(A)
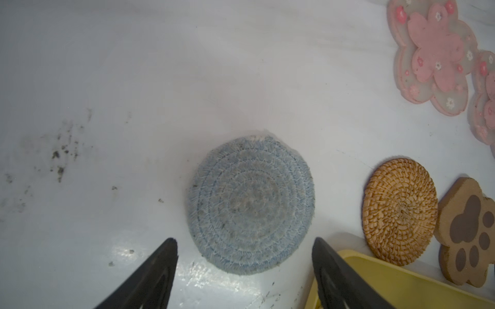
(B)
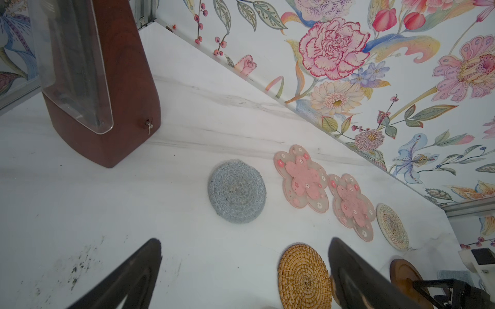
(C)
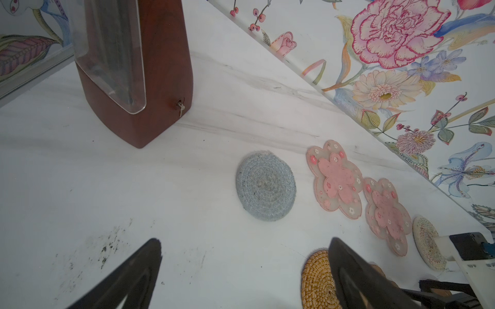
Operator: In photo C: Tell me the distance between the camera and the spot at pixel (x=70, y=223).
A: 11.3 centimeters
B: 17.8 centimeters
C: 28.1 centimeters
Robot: B
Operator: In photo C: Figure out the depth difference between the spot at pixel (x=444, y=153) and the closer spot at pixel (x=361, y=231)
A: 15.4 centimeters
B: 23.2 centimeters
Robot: A
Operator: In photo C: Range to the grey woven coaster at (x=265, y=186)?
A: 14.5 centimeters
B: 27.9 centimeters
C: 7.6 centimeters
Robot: B
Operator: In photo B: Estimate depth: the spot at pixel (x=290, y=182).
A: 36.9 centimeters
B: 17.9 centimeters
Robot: A
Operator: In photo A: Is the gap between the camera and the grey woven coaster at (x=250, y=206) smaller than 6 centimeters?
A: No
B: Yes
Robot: A
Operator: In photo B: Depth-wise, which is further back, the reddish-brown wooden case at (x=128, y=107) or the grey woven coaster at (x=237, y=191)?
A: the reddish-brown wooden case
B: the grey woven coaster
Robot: B
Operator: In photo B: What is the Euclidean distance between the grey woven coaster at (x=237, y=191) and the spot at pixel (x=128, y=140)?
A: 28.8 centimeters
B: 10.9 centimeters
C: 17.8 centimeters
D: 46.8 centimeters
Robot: C
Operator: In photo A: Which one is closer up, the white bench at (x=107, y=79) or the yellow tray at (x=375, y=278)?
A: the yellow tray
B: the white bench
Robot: B
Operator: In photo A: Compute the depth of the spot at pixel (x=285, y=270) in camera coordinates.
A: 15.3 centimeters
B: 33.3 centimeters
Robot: A
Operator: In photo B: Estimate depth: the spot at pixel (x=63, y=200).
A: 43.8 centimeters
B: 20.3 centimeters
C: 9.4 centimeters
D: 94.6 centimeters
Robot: B
